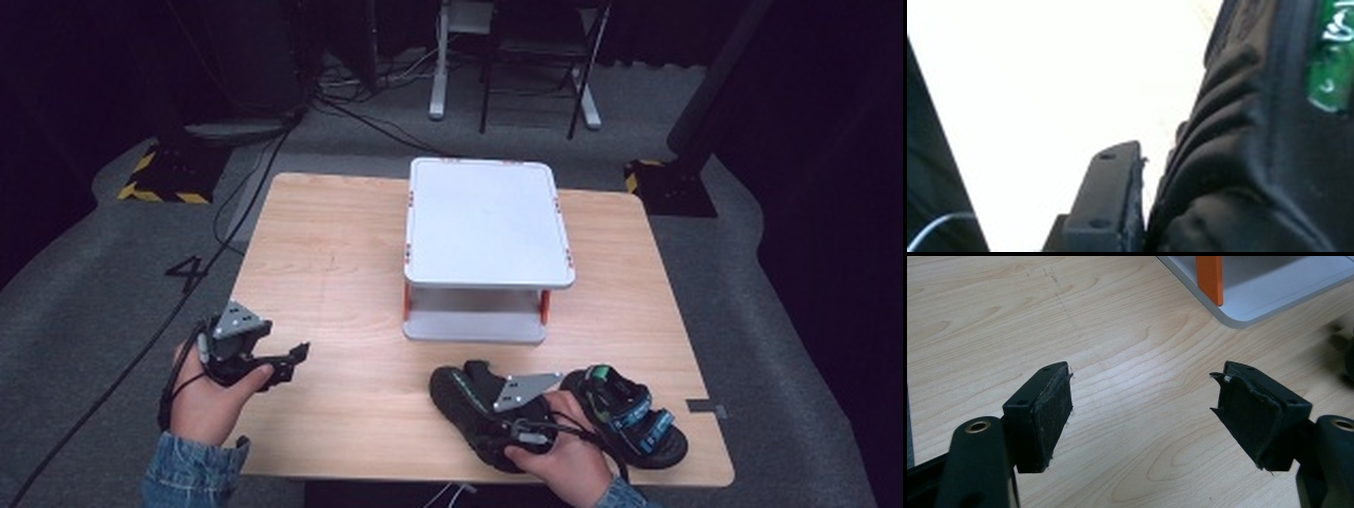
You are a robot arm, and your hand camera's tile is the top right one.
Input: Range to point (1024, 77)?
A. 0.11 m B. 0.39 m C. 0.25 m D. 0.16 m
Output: D. 0.16 m
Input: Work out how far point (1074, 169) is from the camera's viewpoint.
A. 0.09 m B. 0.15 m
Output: B. 0.15 m
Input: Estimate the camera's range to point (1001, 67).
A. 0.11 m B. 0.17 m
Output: B. 0.17 m
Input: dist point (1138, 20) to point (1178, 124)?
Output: 0.04 m
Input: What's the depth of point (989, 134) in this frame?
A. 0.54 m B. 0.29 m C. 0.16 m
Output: C. 0.16 m
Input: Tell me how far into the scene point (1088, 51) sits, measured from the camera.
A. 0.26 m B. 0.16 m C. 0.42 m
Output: B. 0.16 m
